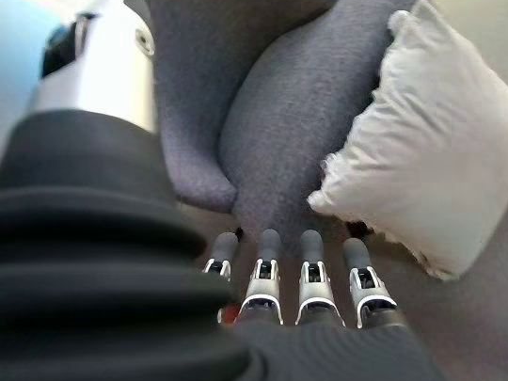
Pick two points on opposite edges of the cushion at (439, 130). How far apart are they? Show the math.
True span ≈ 35.1 cm
Endpoints: (388, 236), (478, 53)
Apparent span = sqrt((478 - 388)^2 + (236 - 53)^2) = 204 px
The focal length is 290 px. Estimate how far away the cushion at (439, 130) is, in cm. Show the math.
Depth = focal length * true span / apparent span = 290 * 35.1 / 204 = 49.9 cm
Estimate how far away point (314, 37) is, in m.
0.679
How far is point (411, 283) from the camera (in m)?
0.676
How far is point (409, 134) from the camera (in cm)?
47.6
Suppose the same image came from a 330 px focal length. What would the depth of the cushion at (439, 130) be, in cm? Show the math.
Depth = focal length * true span / apparent span = 330 * 35.1 / 204 = 56.8 cm
